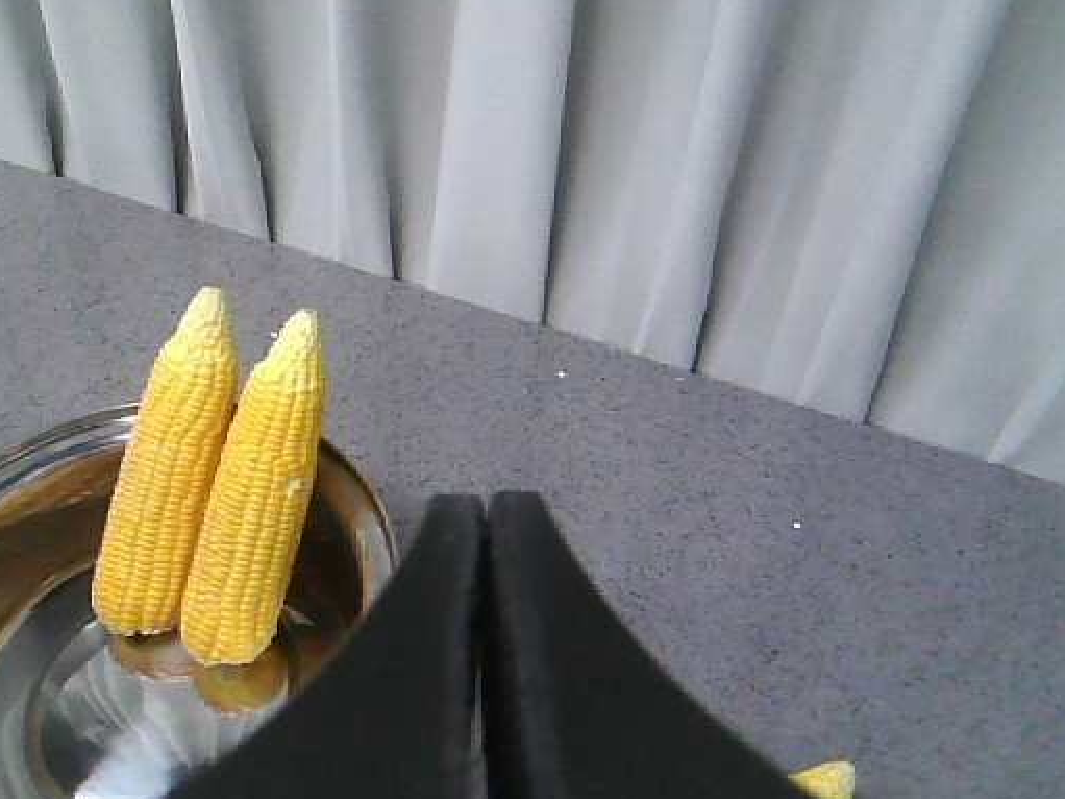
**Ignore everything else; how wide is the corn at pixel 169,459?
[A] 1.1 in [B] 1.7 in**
B

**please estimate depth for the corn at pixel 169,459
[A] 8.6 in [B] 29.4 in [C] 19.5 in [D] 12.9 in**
C

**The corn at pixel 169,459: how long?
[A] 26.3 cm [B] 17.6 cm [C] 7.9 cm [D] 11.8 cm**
B

